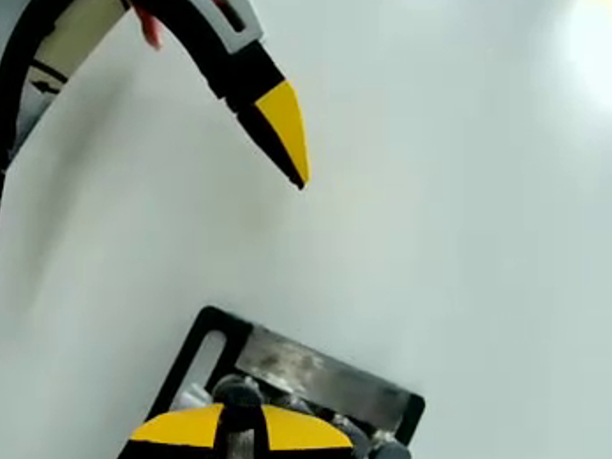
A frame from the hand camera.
**Question:** camera distance: pixel 198,433 less than pixel 503,249?
**Answer:** yes

**Question:** How much further from the lens than pixel 52,177 is pixel 283,0 in millimeters?
**Answer:** 73

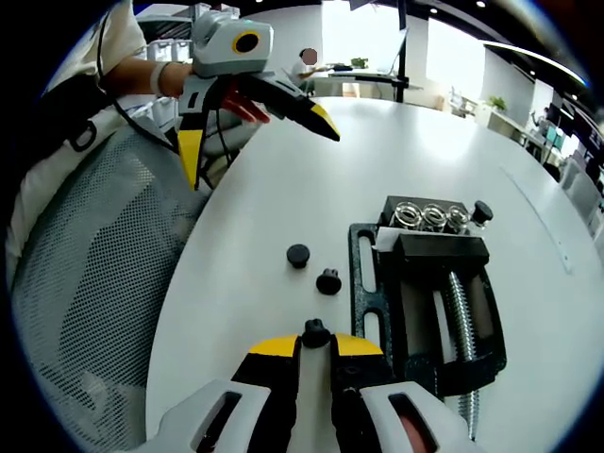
**Question:** camera distance: pixel 235,281 less than pixel 407,294?
**Answer:** no

**Question:** How much further from the lens than pixel 374,273 is pixel 431,149 in millimeters?
**Answer:** 146

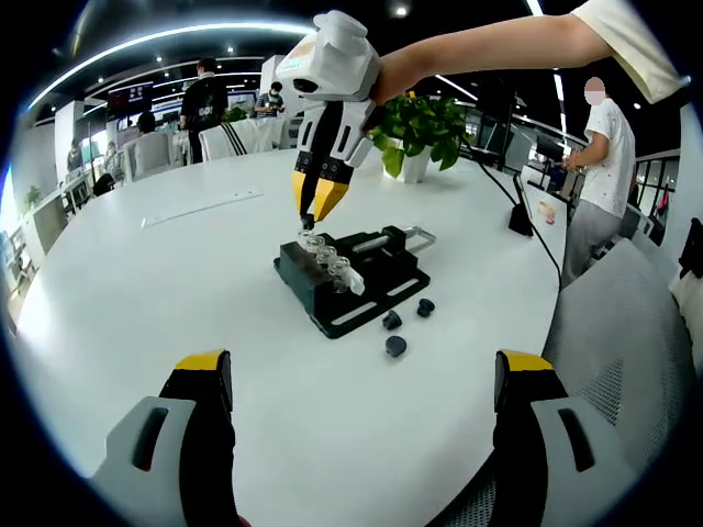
**Question:** camera distance: pixel 548,234 less than pixel 524,368?
**Answer:** no

